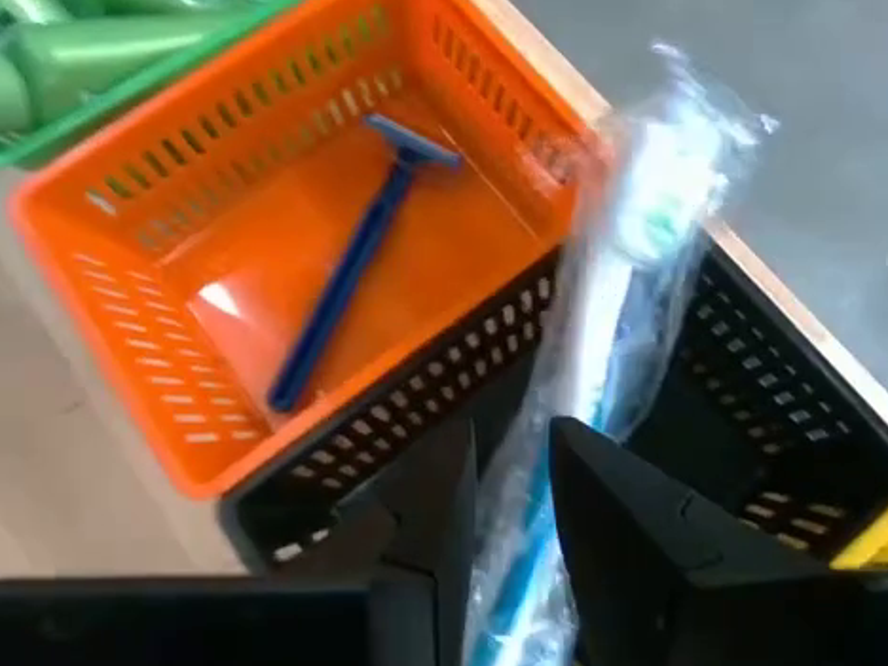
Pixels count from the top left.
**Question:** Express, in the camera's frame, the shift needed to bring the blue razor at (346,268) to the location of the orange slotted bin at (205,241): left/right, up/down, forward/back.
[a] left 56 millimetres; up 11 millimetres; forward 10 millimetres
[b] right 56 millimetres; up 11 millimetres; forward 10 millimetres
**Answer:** a

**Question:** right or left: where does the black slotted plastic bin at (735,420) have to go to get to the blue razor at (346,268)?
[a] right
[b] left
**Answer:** b

